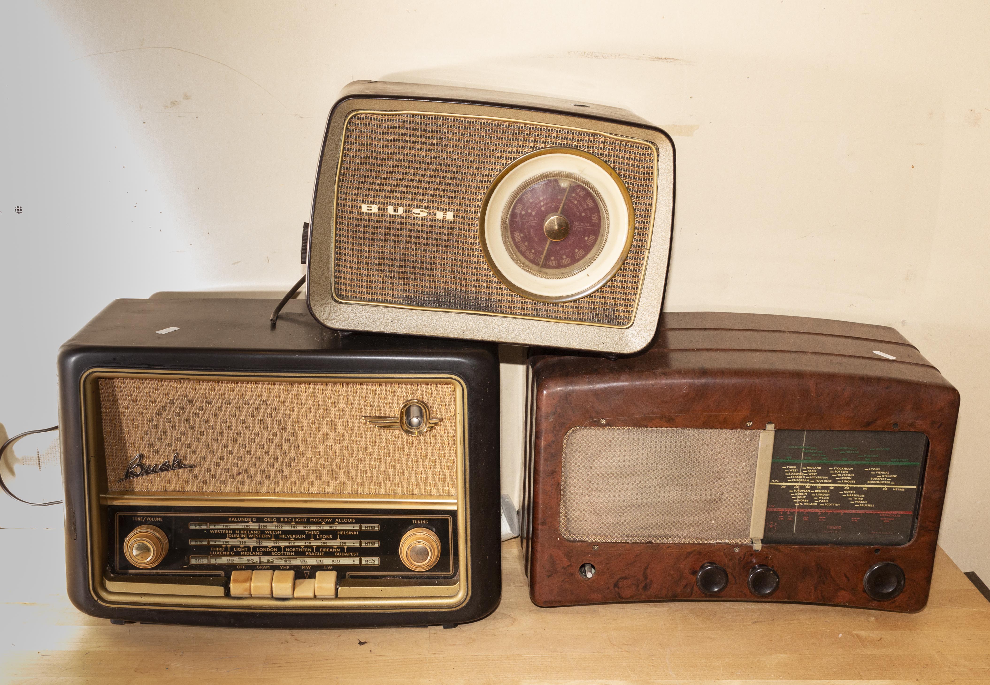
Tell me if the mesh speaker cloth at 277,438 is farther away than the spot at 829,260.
no
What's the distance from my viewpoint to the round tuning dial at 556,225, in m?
The camera is 0.880 m from the round tuning dial at 556,225.
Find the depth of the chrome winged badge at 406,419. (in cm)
The camera is 90.6 cm from the chrome winged badge at 406,419.
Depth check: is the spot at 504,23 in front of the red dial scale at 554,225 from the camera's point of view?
no
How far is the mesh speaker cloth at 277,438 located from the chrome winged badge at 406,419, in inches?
approx 5.0 in
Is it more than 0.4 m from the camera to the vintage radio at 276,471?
yes
